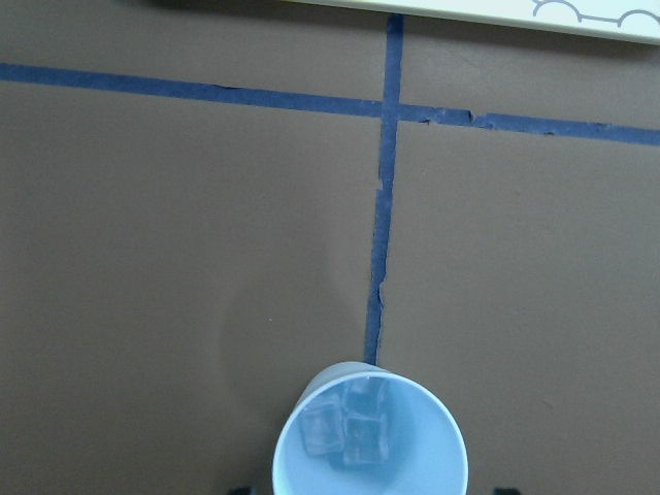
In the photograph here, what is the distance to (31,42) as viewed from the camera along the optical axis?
0.269 m

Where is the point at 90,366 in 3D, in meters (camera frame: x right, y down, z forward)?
(-0.132, 0.066, 0.261)

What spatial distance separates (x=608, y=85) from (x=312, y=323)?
0.756 feet

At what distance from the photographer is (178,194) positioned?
0.884 ft

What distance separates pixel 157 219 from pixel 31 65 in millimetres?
113

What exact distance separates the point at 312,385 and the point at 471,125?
0.175 meters

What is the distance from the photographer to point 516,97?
0.286m

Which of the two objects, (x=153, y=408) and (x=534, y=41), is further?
(x=534, y=41)

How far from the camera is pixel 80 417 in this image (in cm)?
25.9

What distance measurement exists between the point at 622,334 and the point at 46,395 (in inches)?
12.95

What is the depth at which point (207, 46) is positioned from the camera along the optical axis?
0.275 metres

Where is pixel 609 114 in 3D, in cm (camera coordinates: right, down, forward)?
(17.0, -8.0, 29.0)

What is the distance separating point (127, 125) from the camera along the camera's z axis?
27.0cm

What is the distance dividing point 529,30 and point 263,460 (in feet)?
0.973

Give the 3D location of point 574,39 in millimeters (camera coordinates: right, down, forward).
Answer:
(149, -126, 291)

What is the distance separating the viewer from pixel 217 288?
0.878ft

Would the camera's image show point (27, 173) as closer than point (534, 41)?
Yes

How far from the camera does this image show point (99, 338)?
262 millimetres

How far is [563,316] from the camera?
11.04 inches

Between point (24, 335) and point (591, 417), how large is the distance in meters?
0.324

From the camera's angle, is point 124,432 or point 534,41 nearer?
point 124,432
